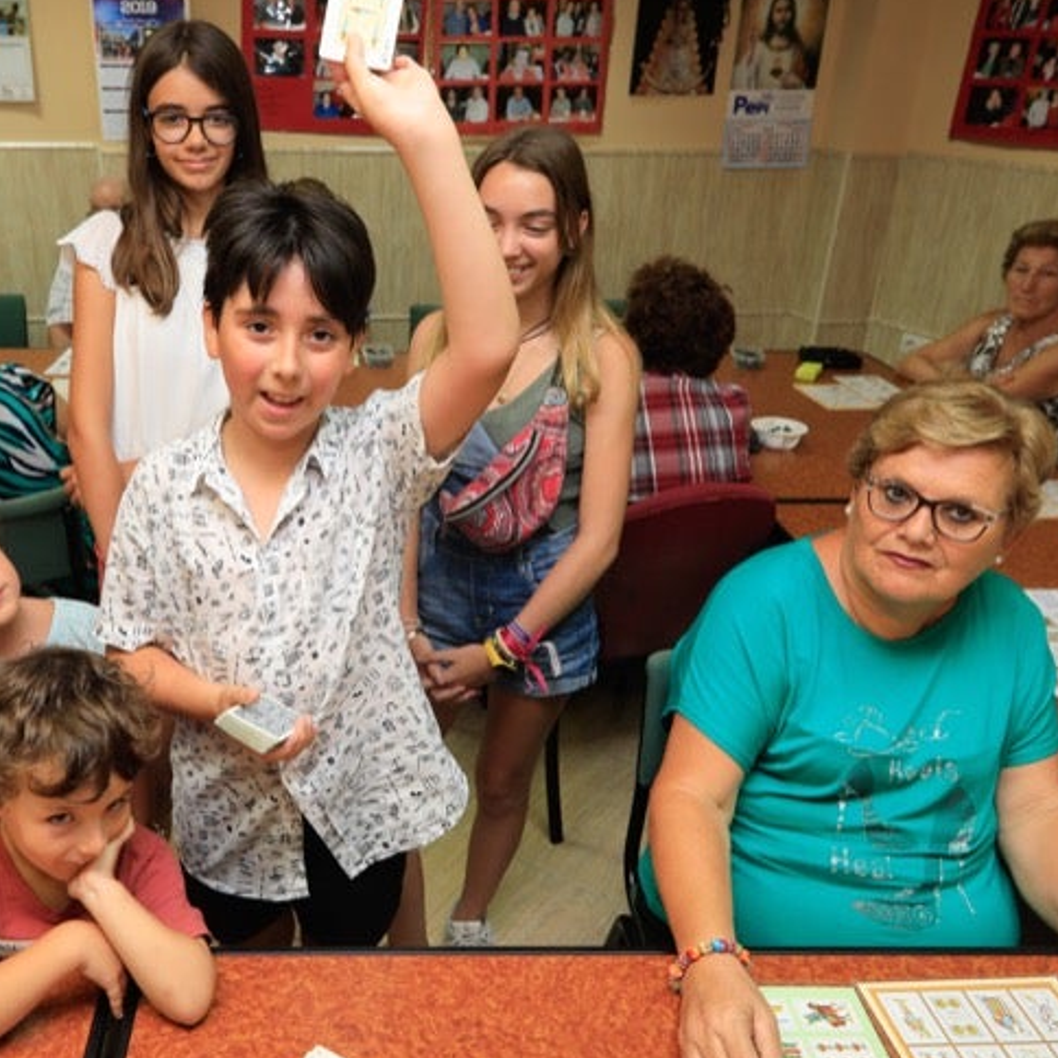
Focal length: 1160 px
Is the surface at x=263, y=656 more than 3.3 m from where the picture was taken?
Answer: No
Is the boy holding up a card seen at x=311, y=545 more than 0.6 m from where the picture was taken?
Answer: Yes
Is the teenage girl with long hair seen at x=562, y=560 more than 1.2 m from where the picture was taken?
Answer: Yes
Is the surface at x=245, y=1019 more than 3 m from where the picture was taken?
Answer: No
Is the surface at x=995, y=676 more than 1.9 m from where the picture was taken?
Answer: No
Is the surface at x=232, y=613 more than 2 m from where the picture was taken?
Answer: No
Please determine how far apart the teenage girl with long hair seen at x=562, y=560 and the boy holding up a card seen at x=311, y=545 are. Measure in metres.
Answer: Around 0.63 m
